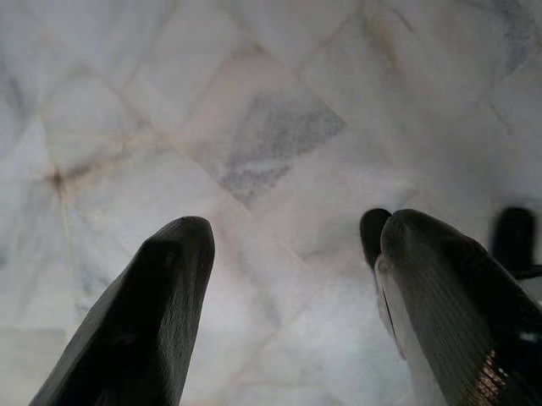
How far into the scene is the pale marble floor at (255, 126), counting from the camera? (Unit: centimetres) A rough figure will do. ~65 centimetres.
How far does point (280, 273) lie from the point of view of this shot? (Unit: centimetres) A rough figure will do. ~65 centimetres.
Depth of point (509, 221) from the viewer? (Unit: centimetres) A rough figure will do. ~59 centimetres.
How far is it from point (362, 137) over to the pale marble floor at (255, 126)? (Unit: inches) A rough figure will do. ~8 inches.
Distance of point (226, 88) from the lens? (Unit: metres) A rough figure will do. ~0.65 metres.
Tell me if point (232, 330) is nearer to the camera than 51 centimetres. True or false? False.
